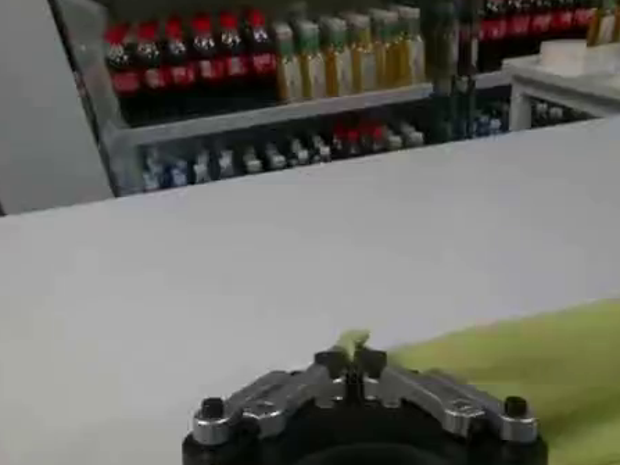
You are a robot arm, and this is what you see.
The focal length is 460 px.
[request] Checking: how far is the spot at pixel (248, 367) from my camera right now? Answer in meters.
[reply] about 0.30 m
[request] In the actual world, the spot at pixel (189, 25) is how far from the spot at pixel (248, 367)? Answer in meters.
[reply] about 1.19 m
[request] Looking at this photo, what's the depth of the spot at pixel (222, 319)? Answer in meters.
[reply] about 0.34 m
